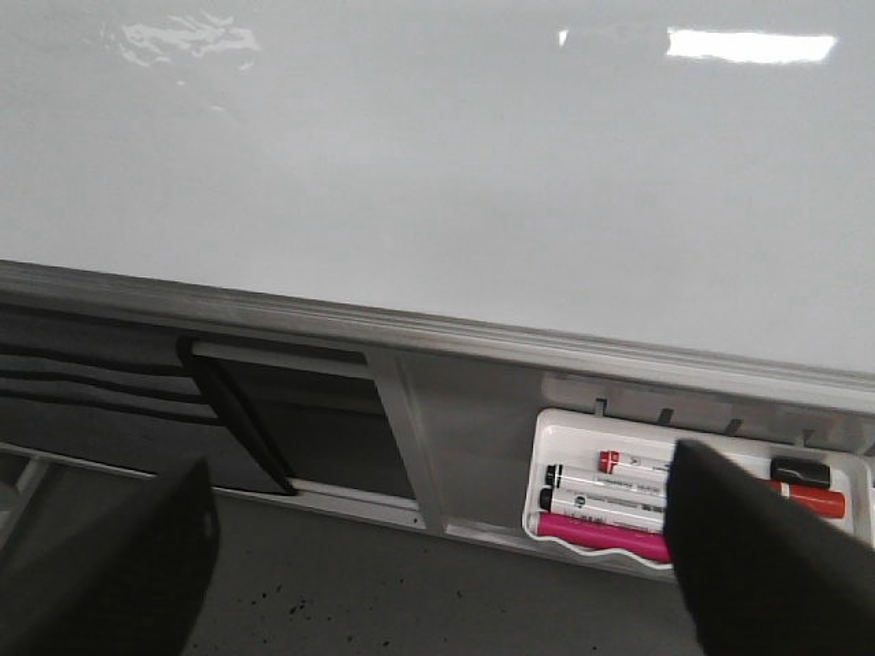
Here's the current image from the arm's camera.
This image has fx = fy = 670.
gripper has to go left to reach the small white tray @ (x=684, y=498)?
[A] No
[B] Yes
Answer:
A
